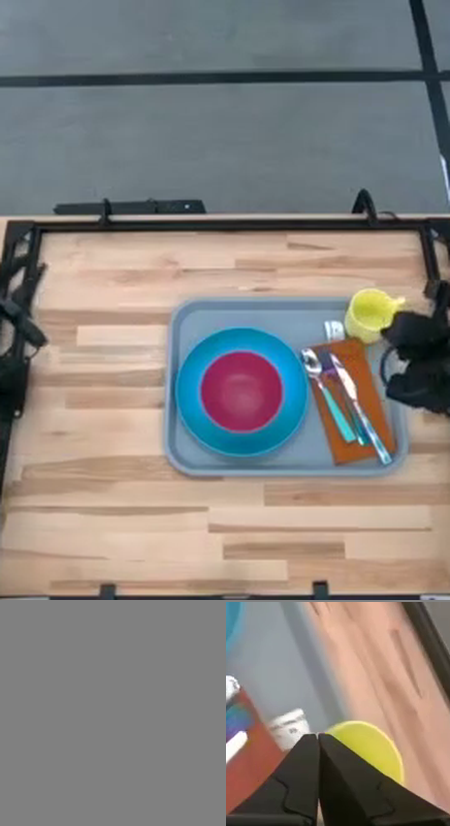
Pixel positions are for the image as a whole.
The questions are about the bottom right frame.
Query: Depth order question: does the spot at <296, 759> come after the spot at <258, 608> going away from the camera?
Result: no
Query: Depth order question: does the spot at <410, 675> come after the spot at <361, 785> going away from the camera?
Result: yes
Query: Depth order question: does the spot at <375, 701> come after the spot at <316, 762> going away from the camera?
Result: yes
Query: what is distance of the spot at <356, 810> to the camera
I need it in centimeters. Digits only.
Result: 7
